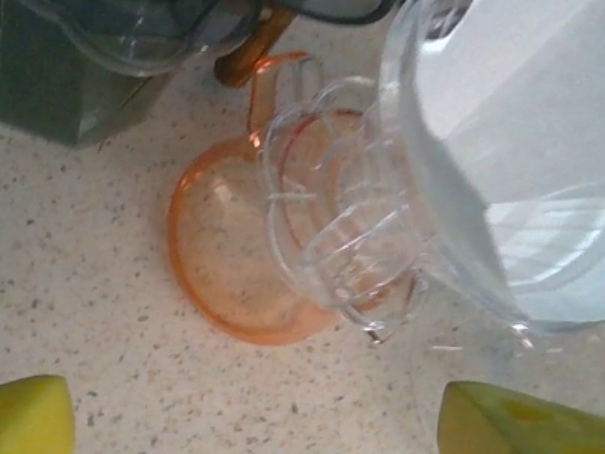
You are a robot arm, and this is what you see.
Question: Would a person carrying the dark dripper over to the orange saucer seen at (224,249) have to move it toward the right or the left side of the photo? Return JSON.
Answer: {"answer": "right"}

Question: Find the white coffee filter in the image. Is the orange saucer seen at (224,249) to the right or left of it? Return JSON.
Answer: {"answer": "left"}

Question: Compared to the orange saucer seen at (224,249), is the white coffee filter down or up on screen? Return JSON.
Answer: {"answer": "up"}

